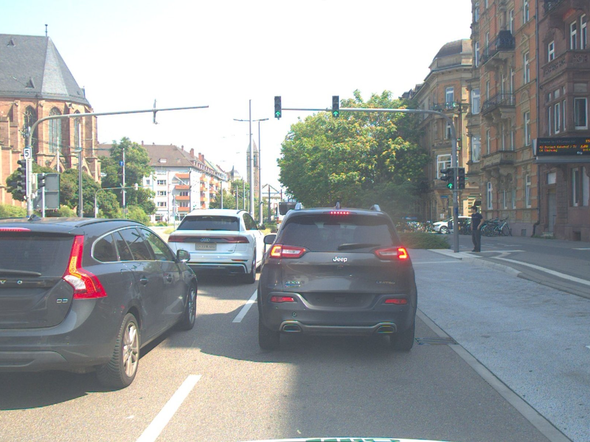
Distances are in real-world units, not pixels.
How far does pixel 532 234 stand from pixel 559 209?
150 inches

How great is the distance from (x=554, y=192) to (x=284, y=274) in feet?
103

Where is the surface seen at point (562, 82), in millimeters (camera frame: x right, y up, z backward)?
(12935, 6401, -28251)

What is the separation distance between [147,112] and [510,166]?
25.0 m

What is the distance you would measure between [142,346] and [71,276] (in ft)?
4.40

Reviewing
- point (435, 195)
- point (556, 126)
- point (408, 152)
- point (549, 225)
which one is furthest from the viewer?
point (408, 152)

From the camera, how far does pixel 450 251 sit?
2335cm

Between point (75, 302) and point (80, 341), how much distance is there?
12.1 inches

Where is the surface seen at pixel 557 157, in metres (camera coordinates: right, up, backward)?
(7.02, 1.63, -15.63)

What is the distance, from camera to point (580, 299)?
1022 cm

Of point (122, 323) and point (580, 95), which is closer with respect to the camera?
point (122, 323)

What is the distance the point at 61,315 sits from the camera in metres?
4.79

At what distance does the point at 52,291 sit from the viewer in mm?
4875

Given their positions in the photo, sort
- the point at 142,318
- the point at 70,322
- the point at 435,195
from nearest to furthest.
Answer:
the point at 70,322 < the point at 142,318 < the point at 435,195

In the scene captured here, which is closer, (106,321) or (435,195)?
(106,321)

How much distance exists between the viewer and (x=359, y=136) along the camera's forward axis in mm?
62362

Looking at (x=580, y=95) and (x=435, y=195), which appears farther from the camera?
(x=435, y=195)

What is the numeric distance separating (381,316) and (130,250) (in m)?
2.62

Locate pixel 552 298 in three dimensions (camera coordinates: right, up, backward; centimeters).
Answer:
(463, -132, -1049)

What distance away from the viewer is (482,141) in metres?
45.7

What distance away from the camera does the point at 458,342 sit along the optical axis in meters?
7.42

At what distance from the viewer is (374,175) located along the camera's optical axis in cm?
6693

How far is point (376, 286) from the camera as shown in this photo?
6264 mm
